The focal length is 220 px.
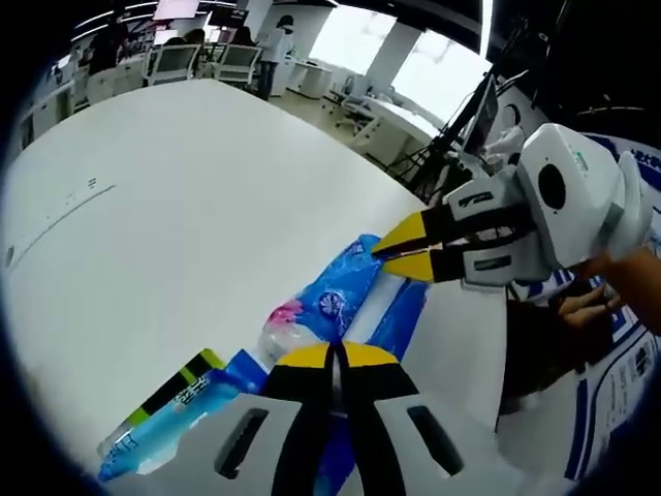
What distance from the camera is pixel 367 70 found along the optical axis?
11.178 ft

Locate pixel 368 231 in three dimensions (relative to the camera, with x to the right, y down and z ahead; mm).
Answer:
(39, -18, 281)

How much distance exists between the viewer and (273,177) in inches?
10.92

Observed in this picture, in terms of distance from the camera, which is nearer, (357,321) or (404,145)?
(357,321)

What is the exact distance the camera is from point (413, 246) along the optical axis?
0.147 m

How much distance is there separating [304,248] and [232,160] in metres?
0.174

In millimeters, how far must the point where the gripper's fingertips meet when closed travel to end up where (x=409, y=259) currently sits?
68

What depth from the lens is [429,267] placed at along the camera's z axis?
134 mm

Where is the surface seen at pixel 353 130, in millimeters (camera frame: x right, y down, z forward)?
(237, -1754, 3007)

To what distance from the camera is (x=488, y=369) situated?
0.683 feet

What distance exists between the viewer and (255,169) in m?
0.273

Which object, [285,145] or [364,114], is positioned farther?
[364,114]

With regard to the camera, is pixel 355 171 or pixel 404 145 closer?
pixel 355 171

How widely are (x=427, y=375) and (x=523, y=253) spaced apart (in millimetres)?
149

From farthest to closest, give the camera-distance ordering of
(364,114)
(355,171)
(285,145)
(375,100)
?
(364,114)
(375,100)
(355,171)
(285,145)

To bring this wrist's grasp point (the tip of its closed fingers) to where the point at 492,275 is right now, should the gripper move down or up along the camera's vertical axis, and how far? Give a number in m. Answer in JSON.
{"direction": "up", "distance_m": 0.032}

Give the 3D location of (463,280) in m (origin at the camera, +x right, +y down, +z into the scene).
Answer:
(0.081, 0.022, 0.123)

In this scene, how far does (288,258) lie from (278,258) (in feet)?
0.034

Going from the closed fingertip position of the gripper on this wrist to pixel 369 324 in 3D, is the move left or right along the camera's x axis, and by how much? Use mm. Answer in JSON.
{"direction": "right", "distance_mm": 22}

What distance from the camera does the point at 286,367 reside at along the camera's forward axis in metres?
0.080

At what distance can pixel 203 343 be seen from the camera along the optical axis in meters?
0.124

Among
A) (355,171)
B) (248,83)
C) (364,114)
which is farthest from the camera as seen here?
(364,114)

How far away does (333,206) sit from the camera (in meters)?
0.287

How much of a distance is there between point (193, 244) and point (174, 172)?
0.418 feet

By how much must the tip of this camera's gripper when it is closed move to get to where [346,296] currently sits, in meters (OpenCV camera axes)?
(0.007, -0.021, 0.003)

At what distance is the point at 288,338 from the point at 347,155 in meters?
0.390

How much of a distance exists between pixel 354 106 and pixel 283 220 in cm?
347.1
